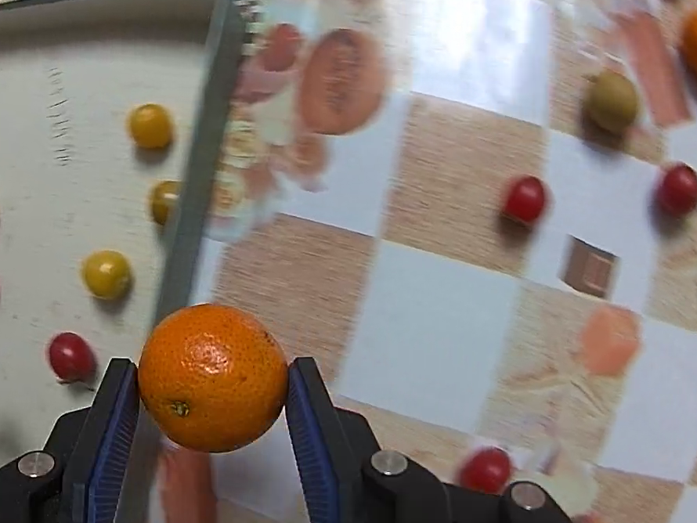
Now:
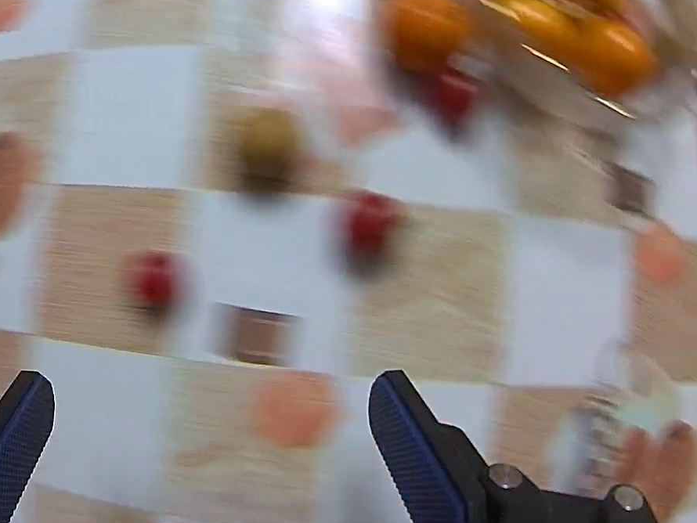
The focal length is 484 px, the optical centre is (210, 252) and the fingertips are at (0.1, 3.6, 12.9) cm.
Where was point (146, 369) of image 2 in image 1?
[497, 287]
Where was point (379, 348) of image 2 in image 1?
[670, 298]
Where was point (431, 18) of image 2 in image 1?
out of view
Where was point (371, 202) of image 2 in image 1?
[688, 174]
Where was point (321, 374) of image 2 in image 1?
[633, 312]
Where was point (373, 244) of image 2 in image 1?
[682, 209]
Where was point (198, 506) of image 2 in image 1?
[516, 427]
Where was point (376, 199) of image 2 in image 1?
[691, 172]
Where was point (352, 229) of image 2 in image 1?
[662, 193]
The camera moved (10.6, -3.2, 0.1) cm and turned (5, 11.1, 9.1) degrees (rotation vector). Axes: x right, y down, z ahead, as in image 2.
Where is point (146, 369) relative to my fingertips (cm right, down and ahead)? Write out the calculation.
In image 1: (497, 287)
Lens distortion: too large to triangulate
Depth by eye: about 18.3 cm
Right of the camera: about -2.5 cm
Down from the camera: about 4.6 cm
Offset = (right, down, depth) - fingertips = (-2.5, 4.6, 18.3) - (0.1, 3.6, 12.9) = (-2.6, 1.0, 5.4) cm
Is that point where the fingertips would close? no
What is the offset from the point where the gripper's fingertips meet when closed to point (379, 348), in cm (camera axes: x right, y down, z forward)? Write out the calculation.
In image 1: (670, 298)
Lens distortion: too large to triangulate
Depth by eye: about 16.6 cm
Right of the camera: about 6.2 cm
Down from the camera: about 3.5 cm
Offset = (right, down, depth) - fingertips = (6.2, 3.5, 16.6) - (0.1, 3.6, 12.9) = (6.1, -0.1, 3.7) cm
Is that point where the fingertips would close? no
